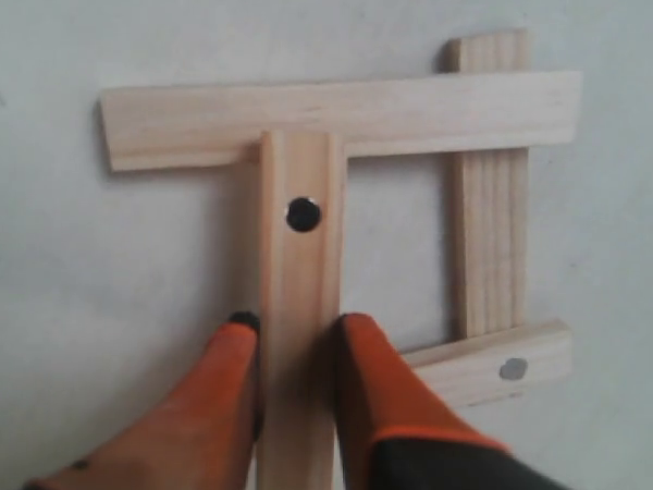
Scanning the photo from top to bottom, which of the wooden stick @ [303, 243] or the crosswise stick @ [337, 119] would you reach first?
the crosswise stick

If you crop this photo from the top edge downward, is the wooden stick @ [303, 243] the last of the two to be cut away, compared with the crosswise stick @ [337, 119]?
yes

